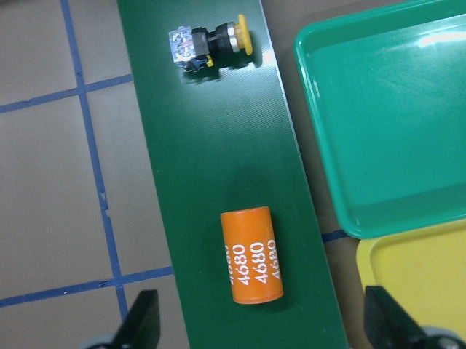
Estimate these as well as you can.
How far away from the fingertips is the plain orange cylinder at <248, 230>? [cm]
14.2 cm
